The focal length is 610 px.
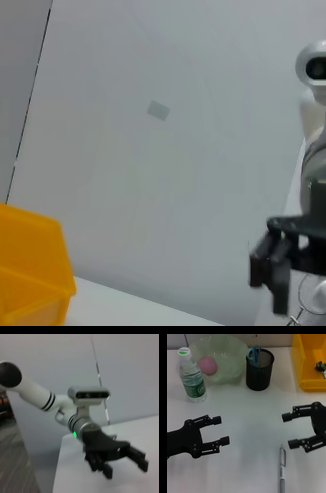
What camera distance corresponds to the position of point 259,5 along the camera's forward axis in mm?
855

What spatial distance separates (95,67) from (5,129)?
16.0 centimetres

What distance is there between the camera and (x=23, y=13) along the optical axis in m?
0.832

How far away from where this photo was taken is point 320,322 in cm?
203.1

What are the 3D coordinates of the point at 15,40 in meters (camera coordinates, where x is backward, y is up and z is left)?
(-0.827, 0.168, 0.201)

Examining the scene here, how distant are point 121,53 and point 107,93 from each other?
6.1 centimetres

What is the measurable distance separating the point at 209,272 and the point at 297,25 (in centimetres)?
35.7

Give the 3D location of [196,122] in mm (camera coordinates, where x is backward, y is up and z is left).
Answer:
(-867, 57, -47)

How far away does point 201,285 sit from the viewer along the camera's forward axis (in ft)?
2.826

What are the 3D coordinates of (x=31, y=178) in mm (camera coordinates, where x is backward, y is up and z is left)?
(-907, -23, 198)

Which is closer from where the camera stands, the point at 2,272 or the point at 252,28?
the point at 2,272

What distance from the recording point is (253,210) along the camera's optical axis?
852mm

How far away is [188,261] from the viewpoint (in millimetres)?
865

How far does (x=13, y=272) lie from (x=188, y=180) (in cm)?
35.1

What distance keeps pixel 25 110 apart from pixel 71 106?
71 millimetres

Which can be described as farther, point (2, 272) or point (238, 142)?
point (238, 142)

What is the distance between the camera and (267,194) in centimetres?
84.9

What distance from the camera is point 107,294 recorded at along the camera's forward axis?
824 mm

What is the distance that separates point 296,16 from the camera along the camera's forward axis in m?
0.847

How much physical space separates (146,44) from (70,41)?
114 mm

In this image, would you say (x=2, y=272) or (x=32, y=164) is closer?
(x=2, y=272)
